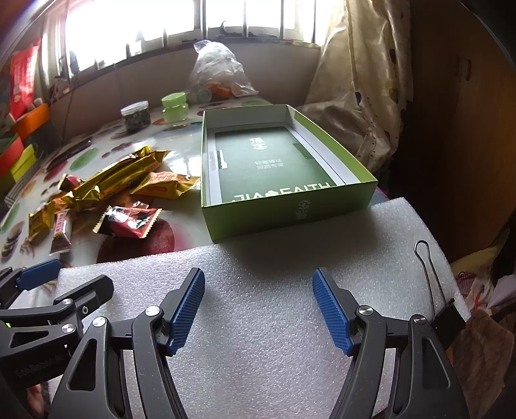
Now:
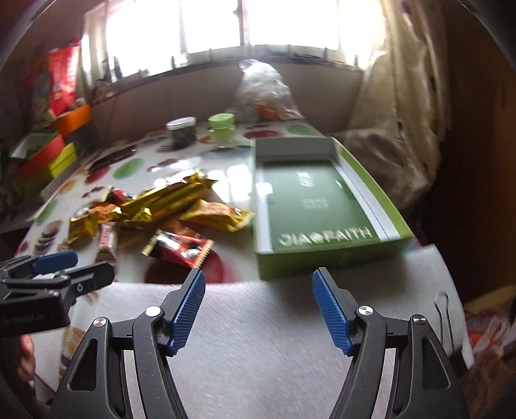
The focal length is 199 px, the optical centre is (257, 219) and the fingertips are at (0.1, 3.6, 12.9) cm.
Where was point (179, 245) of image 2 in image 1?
[127, 216]
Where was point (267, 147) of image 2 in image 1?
[218, 117]
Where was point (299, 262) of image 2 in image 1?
[249, 214]
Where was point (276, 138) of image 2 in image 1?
[227, 109]
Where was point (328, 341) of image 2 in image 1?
[296, 303]
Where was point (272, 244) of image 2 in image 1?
[223, 202]
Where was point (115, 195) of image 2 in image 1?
[69, 182]
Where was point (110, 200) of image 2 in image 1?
[64, 188]
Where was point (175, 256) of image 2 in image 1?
[124, 229]
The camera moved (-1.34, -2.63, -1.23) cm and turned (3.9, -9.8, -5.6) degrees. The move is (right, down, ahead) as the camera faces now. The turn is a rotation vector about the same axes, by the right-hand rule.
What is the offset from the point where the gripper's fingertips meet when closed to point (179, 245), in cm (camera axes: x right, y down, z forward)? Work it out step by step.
Same point in image 1: (127, 216)
Lens distortion: too large to triangulate
Depth ~ 18.3 cm
Right of the camera ~ -7.6 cm
Down from the camera ~ 2.6 cm
From the fingertips = (right, down, depth) - fingertips = (-7.6, 2.6, 18.3) - (0.1, 3.6, 12.9) = (-7.7, -1.0, 5.4) cm
Would closing now pinch that exact spot? no
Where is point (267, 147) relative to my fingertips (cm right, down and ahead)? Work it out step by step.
Same point in image 1: (218, 117)
Lens distortion: too large to triangulate
Depth ~ 33.1 cm
Right of the camera ~ 1.9 cm
Down from the camera ~ -12.6 cm
From the fingertips = (right, down, depth) - fingertips = (1.9, -12.6, 33.1) - (0.1, 3.6, 12.9) = (1.8, -16.2, 20.2) cm
Would closing now pinch that exact spot? no
